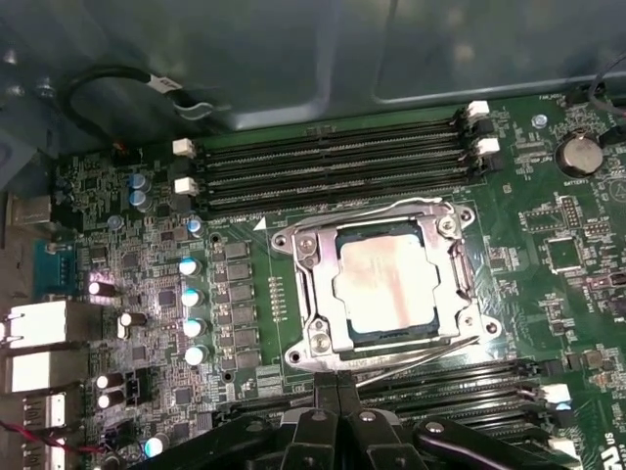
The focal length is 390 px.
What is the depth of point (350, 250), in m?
0.185
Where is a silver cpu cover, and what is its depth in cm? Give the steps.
Location: (385, 283)
Edges: (299, 301), (470, 268)
Apparent size = √((470 − 299)² + (301 − 268)²) = 174 px
Actual size ≈ 8.3 cm
Depth = focal length × actual size ÷ apparent size = 390 × 8.3 ÷ 174 = 18.6 cm
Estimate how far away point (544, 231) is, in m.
0.195
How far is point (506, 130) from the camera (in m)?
0.207
